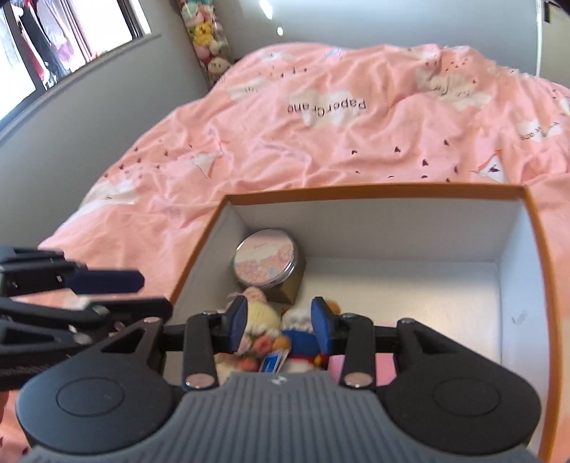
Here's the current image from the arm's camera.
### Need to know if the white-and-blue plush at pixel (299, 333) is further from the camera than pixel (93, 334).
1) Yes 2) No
1)

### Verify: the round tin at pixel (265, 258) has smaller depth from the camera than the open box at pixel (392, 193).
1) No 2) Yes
1)

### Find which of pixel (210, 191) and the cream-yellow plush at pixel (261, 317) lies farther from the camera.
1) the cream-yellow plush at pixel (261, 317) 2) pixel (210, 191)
2)

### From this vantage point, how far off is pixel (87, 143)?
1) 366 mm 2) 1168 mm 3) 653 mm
2)

